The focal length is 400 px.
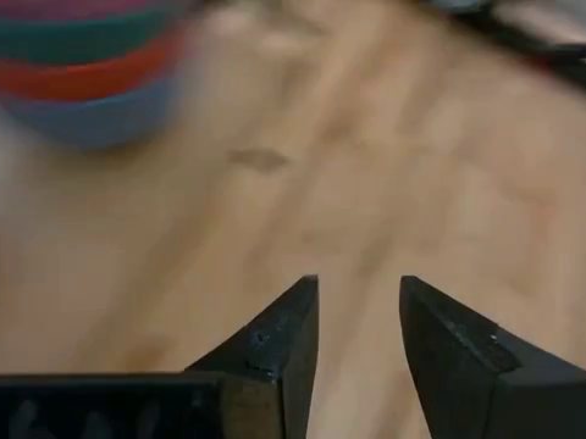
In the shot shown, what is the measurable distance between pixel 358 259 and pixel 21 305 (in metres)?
0.313

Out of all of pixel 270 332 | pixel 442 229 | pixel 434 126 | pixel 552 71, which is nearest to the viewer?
pixel 270 332

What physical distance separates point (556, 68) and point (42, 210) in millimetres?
755

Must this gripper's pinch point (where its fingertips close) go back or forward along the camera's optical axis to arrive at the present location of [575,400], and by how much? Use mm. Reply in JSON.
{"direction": "back", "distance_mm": 69}

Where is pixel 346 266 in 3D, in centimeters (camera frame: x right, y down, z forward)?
(5.7, 5.0, 41.8)

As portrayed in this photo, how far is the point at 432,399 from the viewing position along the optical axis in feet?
0.263

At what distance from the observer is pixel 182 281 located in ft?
1.264

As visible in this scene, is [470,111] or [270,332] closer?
[270,332]

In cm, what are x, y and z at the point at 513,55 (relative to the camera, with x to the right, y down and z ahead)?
(36.1, -26.9, 61.9)

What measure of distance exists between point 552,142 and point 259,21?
0.455 meters

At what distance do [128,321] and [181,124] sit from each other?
220 mm

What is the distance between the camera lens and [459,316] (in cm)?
7.7

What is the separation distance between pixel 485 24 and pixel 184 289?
2.065ft

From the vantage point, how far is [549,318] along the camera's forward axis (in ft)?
1.404

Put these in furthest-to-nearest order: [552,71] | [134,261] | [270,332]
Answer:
[552,71], [134,261], [270,332]

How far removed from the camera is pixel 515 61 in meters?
0.614

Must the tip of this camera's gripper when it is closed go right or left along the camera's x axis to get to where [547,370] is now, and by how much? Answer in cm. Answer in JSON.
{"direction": "right", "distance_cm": 1.9}

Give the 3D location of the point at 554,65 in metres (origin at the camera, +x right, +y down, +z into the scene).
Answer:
(0.438, -0.258, 0.625)

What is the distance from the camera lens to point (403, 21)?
1.985 feet

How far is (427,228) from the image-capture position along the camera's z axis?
0.453m

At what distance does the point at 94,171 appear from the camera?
41.8 cm

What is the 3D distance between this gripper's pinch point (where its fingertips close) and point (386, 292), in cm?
31.9

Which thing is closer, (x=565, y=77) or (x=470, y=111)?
(x=470, y=111)

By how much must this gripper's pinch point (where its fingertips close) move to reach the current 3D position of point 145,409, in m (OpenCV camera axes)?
(-0.032, -0.003, -0.072)

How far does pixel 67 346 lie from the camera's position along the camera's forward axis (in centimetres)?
34.8

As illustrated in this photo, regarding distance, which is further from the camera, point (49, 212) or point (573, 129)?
point (573, 129)

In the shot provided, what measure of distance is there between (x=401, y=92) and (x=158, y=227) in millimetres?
364
